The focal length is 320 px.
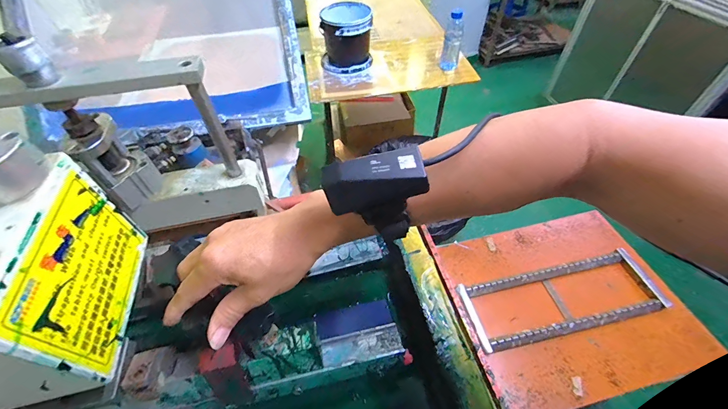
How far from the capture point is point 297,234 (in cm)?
25.4

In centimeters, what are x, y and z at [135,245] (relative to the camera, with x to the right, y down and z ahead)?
(-20.8, 3.8, 28.7)

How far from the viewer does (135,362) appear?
0.276m

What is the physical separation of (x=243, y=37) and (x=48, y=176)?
5.006 ft

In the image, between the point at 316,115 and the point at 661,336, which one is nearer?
the point at 661,336

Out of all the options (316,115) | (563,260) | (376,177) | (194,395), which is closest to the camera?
(376,177)

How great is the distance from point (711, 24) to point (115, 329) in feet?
6.863

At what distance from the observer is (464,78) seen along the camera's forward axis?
1.250 metres

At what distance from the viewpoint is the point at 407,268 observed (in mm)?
487

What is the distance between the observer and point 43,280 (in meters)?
0.191

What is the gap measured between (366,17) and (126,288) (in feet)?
4.078

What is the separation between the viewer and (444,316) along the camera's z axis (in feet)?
1.444

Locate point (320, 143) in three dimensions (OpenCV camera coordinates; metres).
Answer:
(-0.304, -0.420, 2.180)

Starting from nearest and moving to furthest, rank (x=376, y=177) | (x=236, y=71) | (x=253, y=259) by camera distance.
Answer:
(x=376, y=177) < (x=253, y=259) < (x=236, y=71)

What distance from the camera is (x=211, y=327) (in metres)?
0.257

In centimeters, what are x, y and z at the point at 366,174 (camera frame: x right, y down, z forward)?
(0.1, -2.0, 20.9)

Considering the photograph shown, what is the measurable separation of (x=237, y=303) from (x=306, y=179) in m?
1.813

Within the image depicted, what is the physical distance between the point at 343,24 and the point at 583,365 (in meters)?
1.271

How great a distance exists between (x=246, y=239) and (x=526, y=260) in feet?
3.026

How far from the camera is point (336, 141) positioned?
2141 millimetres

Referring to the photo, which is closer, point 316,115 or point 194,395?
point 194,395

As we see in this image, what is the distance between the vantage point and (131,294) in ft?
0.889

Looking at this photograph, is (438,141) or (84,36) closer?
(438,141)
